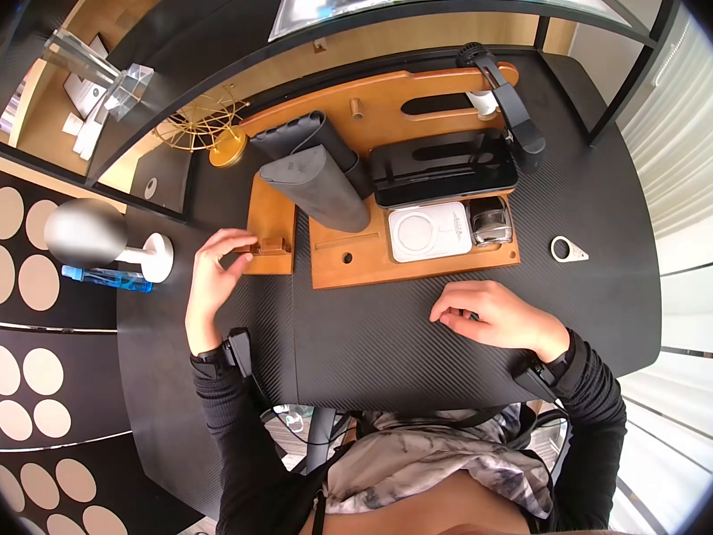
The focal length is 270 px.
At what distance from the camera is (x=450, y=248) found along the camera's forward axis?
1.006 ft

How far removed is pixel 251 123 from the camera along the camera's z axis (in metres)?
0.21

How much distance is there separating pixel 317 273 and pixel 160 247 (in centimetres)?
36.7

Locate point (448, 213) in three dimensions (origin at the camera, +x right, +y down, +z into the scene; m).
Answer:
(0.110, -0.065, 0.311)

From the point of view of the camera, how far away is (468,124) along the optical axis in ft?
0.81

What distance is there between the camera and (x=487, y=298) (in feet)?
0.80

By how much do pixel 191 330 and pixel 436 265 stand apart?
1.066 ft

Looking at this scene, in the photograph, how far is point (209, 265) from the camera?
1.013 feet

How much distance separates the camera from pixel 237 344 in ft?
1.10

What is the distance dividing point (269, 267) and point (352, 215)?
6.61 inches

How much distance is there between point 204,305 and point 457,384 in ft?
1.23

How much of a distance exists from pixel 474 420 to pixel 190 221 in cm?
65.4

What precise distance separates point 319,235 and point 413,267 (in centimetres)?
13.0

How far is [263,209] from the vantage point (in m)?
0.41

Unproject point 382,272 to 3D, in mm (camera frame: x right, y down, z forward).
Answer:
(32, 6, 335)

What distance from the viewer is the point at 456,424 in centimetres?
37.4

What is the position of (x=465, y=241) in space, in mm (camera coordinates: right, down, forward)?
(128, -31, 302)

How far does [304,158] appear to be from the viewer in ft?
0.66
